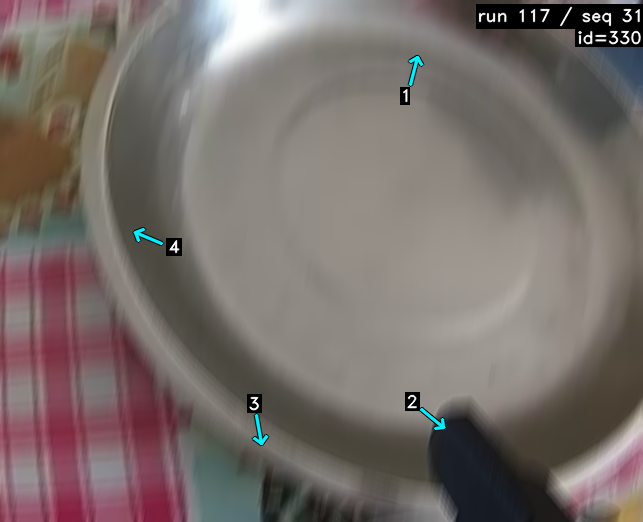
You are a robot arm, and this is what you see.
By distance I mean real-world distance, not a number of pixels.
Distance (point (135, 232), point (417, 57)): 15.5 centimetres.
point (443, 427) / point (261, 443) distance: 4.5 centimetres.
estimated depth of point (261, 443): 12.5 centimetres.
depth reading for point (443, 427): 10.7 centimetres.
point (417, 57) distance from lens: 23.4 centimetres.
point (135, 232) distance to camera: 15.2 centimetres.
